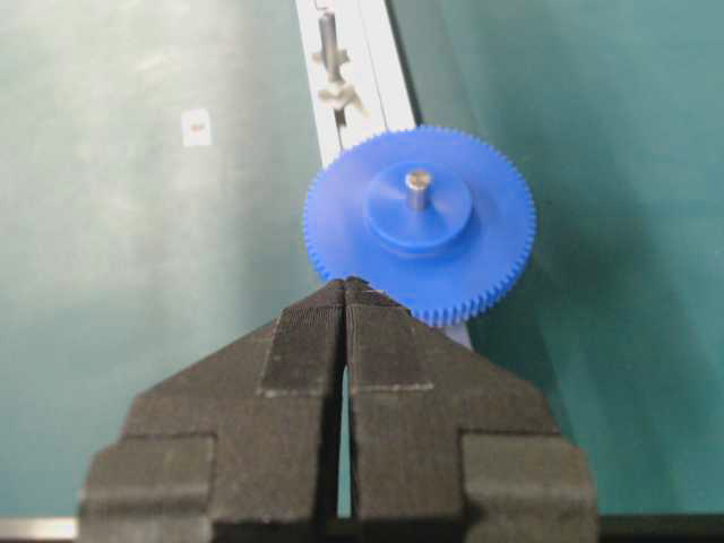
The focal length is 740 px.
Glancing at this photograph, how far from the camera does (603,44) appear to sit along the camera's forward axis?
50.2 cm

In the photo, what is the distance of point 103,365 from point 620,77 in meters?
0.371

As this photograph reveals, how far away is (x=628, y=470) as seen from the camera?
1.163 feet

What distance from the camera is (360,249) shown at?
365 millimetres

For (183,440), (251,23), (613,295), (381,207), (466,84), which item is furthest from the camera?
(251,23)

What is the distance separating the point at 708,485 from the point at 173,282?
0.986 feet

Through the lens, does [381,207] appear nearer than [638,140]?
Yes

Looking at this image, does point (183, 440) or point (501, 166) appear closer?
point (183, 440)

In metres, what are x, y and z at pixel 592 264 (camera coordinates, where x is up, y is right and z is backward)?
(0.010, 0.132, -0.415)

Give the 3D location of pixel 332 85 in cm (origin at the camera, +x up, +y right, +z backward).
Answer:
(12.0, -1.6, -44.9)

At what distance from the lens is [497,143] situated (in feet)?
1.521

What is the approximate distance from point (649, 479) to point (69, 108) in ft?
1.406

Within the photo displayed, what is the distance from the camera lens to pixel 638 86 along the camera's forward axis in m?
0.480

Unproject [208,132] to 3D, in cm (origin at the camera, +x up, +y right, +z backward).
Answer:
(9.9, -9.8, -48.5)

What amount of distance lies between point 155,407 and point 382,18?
457mm

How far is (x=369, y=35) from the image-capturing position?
1.596 feet

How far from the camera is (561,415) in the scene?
0.371 m

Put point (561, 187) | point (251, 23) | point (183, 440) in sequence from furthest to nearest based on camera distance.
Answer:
point (251, 23) → point (561, 187) → point (183, 440)

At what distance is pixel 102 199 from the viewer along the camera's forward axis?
46.2 cm

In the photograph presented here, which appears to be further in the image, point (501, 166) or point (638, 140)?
point (638, 140)

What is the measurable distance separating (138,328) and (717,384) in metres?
0.310

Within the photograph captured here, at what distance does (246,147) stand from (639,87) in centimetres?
26.0

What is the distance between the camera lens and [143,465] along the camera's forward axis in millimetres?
76
